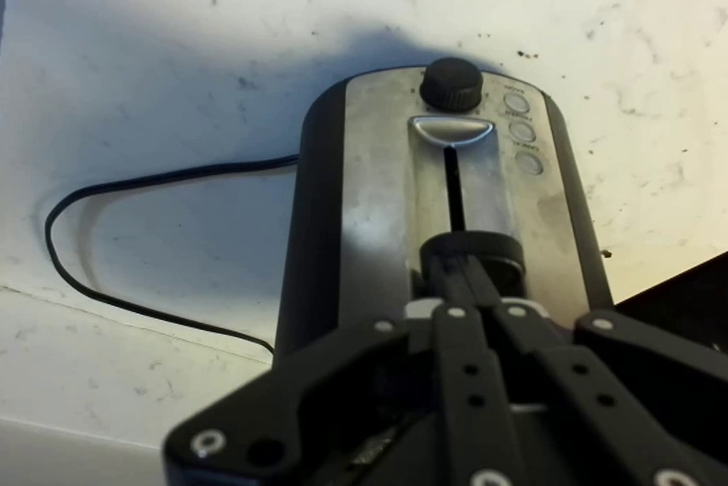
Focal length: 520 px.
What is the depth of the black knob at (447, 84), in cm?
23.4
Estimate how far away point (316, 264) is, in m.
0.21
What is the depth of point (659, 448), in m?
0.08
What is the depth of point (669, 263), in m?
0.41
